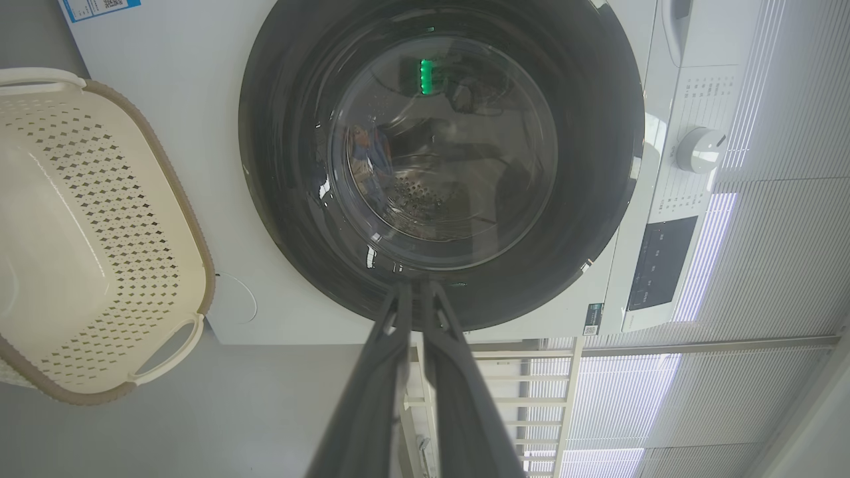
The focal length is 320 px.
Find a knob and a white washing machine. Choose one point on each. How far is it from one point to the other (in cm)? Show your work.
Knob: pixel (700, 151), depth ≈ 37.7 cm
White washing machine: pixel (402, 138), depth ≈ 41.4 cm
Gap across the image ≈ 36.2 cm
Depth gap = 41.4 - 37.7 = 3.7 cm
Straight-line distance = sqrt(gap across the image^2 + depth gap^2) = sqrt(36.2^2 + 3.7^2) = 36.4 cm
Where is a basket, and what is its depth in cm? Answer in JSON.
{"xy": [107, 279], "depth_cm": 41.0}
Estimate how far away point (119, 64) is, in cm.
38.4
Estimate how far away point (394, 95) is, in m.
0.389
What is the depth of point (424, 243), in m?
0.469
